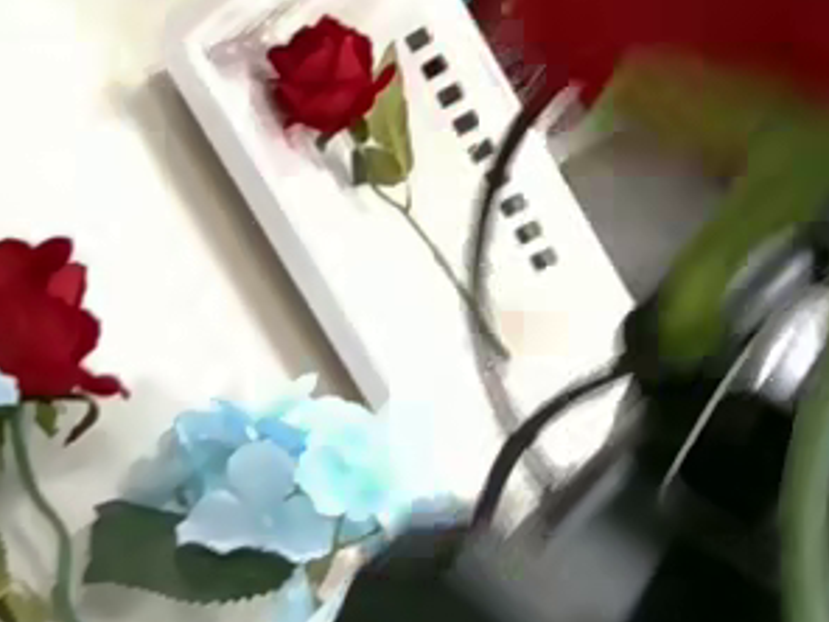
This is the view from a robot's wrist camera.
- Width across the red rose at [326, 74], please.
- ~76 mm
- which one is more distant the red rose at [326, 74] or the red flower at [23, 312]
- The red rose
